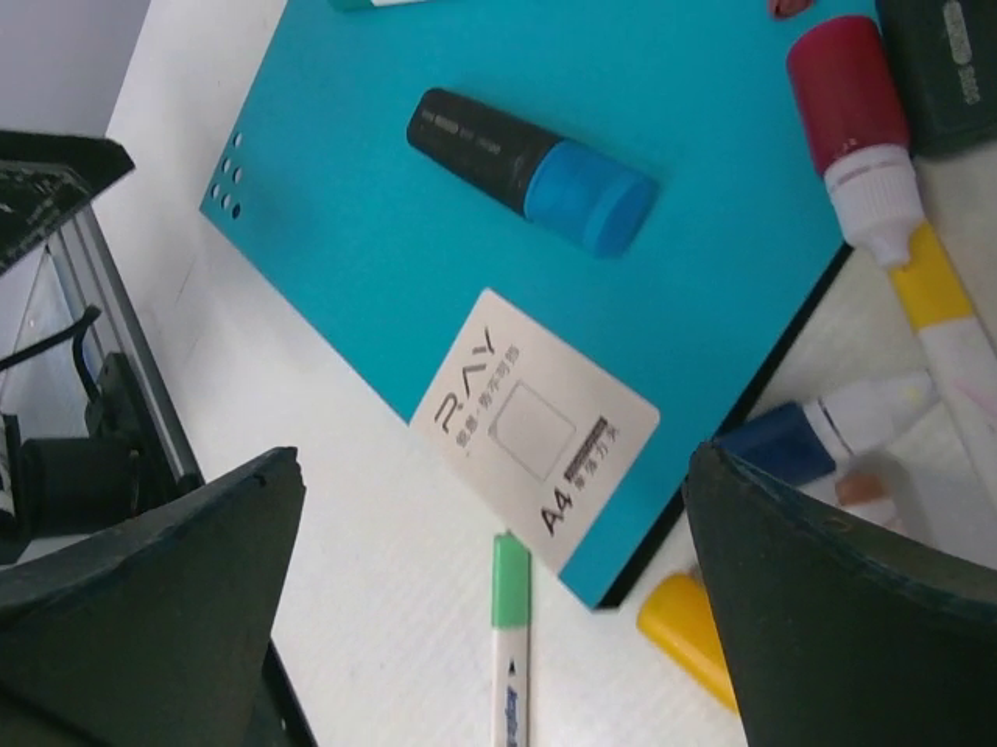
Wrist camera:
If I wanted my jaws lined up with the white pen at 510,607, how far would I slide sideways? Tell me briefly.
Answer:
Roughly 0.5 centimetres to the right.
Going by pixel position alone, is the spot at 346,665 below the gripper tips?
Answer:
Yes.
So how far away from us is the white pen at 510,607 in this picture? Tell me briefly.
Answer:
It's about 22.9 centimetres away.
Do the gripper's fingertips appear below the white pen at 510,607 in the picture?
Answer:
No.
